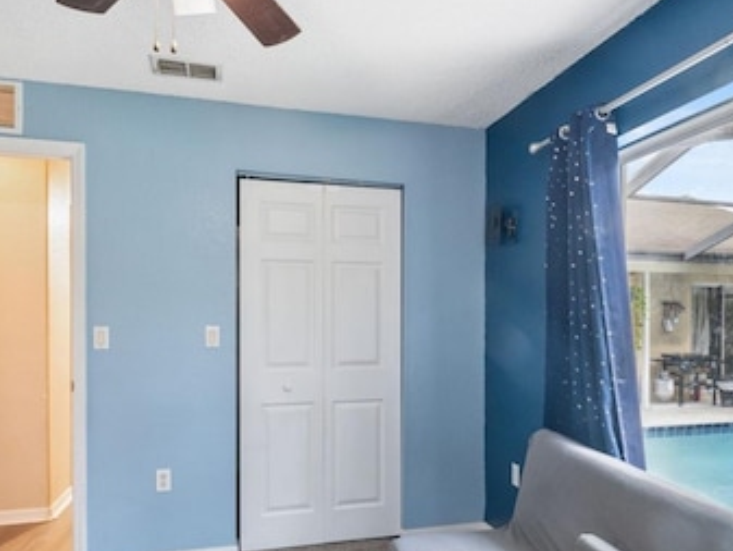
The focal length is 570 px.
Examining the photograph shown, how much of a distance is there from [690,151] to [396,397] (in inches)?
76.9

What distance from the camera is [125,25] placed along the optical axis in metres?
2.43

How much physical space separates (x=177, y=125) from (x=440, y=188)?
4.89 feet

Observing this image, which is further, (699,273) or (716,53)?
(699,273)

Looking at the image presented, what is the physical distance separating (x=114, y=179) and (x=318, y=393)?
1538 millimetres

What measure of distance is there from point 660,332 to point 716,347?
11.2 inches

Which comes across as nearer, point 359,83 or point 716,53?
point 716,53

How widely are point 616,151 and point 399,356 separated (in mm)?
1642

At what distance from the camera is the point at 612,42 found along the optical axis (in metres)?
2.36

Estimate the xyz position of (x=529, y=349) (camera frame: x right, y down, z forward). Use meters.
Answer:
(0.87, 0.40, 2.93)

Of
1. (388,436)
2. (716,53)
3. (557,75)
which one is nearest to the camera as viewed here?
(716,53)

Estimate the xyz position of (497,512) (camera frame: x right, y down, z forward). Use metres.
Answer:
(0.78, 1.41, 3.19)

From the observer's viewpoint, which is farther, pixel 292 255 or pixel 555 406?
pixel 292 255

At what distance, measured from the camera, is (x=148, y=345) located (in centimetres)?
300

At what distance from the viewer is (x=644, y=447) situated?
2.19m

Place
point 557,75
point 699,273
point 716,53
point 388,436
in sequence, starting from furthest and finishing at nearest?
point 388,436 > point 557,75 > point 699,273 > point 716,53

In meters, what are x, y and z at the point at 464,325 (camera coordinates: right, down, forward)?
(0.61, 0.32, 3.41)

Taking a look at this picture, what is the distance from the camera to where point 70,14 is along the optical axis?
2.35 metres

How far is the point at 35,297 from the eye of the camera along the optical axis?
12.4ft

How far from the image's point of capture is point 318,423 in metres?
3.19

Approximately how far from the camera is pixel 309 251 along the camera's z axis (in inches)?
128

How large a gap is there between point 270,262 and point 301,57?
3.53ft

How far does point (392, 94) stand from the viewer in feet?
9.97
